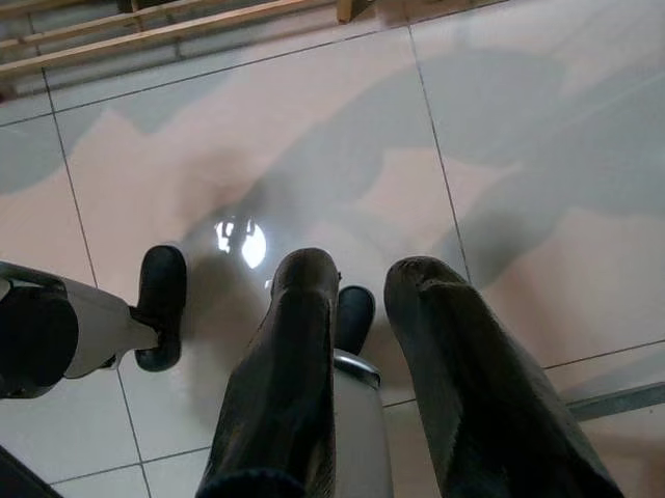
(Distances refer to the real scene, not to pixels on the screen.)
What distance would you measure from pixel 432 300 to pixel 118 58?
29.39 inches

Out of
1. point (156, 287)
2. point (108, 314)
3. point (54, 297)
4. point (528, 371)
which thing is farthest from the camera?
point (156, 287)

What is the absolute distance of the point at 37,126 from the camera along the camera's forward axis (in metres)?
0.667

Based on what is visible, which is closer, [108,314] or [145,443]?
[108,314]

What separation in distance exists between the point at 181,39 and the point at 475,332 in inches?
28.07

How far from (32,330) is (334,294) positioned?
12.72 inches

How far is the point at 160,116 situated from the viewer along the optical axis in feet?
2.154

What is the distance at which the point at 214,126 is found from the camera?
65.1 cm

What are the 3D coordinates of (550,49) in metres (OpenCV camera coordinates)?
(0.324, -0.292, 0.627)

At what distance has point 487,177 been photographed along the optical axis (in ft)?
2.066

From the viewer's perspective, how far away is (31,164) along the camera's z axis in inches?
26.19

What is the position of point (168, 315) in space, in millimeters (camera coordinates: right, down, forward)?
(-232, 102, 595)

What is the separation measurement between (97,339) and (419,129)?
501 millimetres

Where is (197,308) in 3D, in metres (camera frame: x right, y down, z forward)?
(-0.209, 0.100, 0.652)

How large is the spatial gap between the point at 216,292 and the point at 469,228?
1.300 ft

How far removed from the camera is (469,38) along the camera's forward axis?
632mm

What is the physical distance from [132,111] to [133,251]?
0.723ft

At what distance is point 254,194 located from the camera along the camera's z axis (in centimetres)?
64.8

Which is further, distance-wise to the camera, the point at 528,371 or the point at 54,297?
the point at 54,297

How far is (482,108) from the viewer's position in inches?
24.86

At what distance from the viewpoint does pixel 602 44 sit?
2.049 ft

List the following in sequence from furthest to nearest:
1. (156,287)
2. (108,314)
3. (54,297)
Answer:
1. (156,287)
2. (108,314)
3. (54,297)
